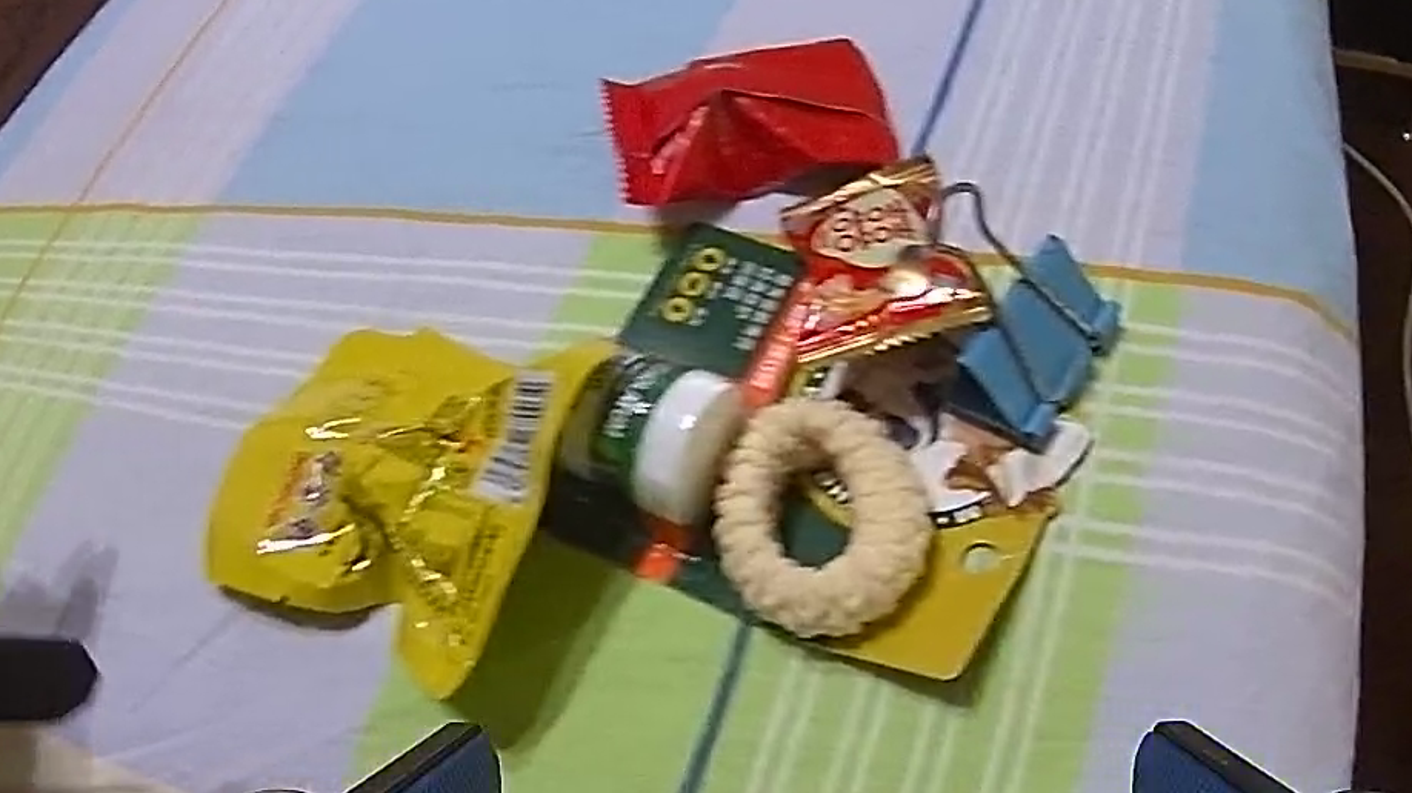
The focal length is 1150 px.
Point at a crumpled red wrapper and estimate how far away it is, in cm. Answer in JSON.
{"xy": [748, 120], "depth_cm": 28.6}
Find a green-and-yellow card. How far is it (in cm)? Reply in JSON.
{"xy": [965, 595], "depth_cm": 23.1}
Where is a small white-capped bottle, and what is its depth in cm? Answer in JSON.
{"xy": [657, 441], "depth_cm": 23.3}
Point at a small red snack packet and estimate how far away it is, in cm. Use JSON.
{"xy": [879, 265], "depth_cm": 25.3}
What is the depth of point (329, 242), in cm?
32.0
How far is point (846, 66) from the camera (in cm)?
30.9
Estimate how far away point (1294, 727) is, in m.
0.21
